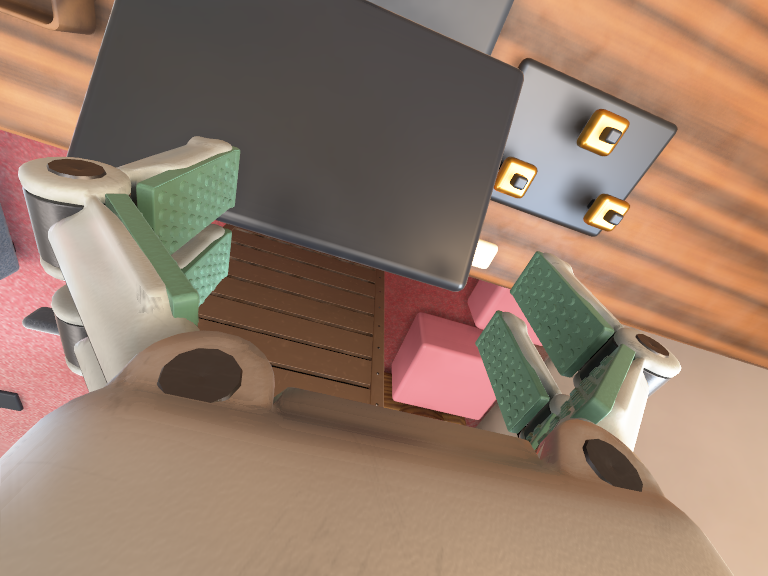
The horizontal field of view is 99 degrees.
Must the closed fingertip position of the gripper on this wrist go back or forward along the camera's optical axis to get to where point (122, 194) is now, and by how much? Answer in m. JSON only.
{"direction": "back", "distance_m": 0.066}

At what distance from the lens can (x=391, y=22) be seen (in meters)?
0.167

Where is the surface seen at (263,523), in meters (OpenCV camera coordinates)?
(-0.010, 0.019, 0.027)

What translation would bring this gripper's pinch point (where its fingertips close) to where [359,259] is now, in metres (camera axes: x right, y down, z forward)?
(-0.010, -0.005, 0.041)

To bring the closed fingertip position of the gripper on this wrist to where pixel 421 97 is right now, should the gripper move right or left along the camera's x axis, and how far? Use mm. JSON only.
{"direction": "right", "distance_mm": 22}

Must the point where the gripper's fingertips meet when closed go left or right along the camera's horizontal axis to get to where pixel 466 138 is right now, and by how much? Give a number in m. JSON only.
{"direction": "right", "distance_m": 0.046}

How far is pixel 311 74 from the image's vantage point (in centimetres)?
16.1

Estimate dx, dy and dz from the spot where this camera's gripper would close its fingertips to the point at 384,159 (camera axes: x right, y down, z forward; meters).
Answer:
(0.002, -0.056, 0.040)

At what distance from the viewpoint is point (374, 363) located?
0.719m

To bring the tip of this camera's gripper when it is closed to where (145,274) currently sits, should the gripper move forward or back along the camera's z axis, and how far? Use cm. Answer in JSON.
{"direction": "back", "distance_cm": 8.1}

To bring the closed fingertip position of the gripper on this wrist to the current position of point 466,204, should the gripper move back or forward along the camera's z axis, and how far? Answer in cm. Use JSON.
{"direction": "forward", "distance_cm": 4.9}

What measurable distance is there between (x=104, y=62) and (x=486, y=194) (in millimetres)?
189

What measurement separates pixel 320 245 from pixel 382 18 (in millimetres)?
119

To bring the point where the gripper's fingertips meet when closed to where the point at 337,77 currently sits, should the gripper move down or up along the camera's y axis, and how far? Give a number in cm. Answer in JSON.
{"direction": "up", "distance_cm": 9.5}

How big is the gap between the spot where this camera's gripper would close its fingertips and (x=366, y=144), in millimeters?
74

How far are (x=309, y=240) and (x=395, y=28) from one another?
0.383 ft

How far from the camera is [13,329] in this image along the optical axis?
1612mm

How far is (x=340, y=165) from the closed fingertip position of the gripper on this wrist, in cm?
6.6

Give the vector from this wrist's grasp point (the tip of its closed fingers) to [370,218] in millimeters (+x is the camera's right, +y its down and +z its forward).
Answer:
(-5, -26, 40)

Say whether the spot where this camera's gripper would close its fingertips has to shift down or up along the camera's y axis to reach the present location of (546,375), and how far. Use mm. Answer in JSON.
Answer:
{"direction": "down", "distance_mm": 40}
